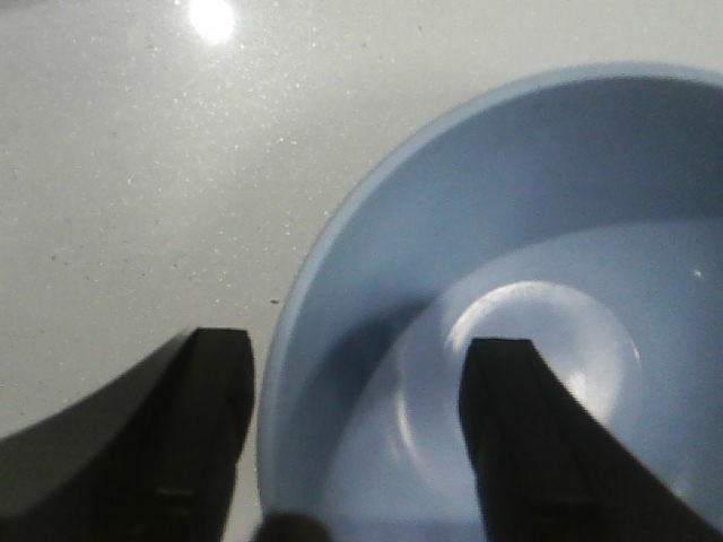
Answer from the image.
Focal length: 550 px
> Nearer to camera: point (600, 198), or point (208, 478)?
Point (208, 478).
> Where along the depth axis is point (437, 44), counting from the camera?
~16.3 centimeters.
> Does point (285, 57) lie beyond 8.2 centimeters of the camera?
Yes.
> distance from point (51, 96) to point (168, 160)?
~3.9 centimeters.
> What's the spatial distance between point (600, 198) and point (437, 44)?
~6.5 centimeters.
